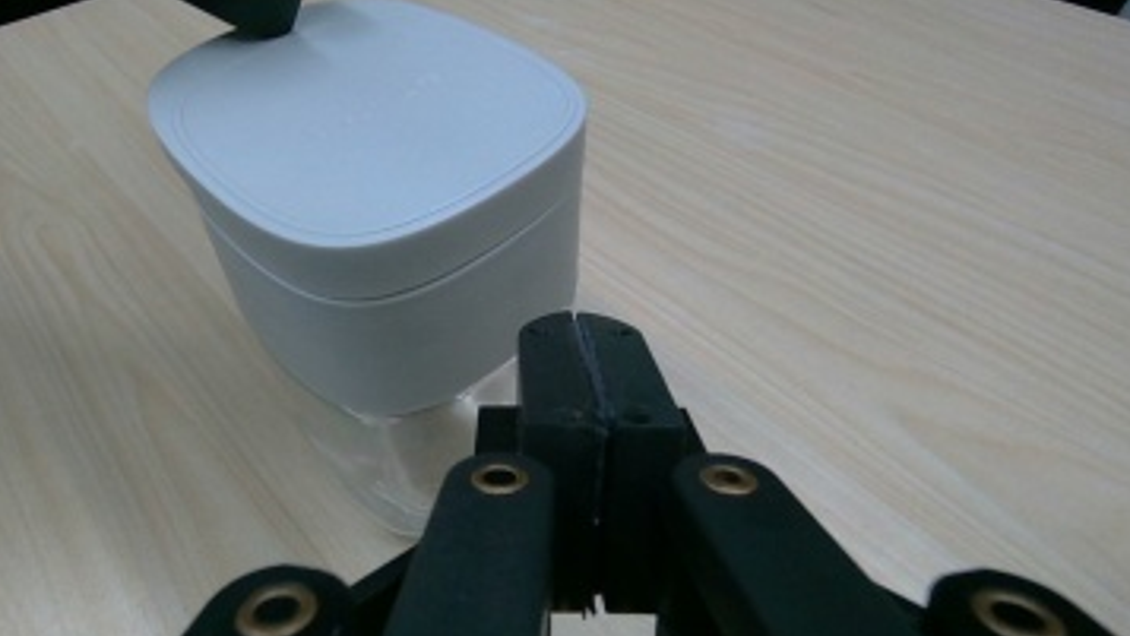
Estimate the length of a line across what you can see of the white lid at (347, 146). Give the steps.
Physical size ≈ 7.3 cm
Endpoints: (209, 216), (532, 54)
Apparent size = √((532 − 209)² + (216 − 54)²) = 361 px
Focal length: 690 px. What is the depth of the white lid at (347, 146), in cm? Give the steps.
Depth = focal length × physical size / apparent size = 690 × 7.3 / 361 = 14.0 cm
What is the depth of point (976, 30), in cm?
39.3
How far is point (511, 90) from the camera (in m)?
0.14
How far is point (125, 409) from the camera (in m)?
0.23
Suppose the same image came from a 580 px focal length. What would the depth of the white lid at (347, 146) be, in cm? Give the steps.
Depth = focal length × physical size / apparent size = 580 × 7.3 / 361 = 11.7 cm
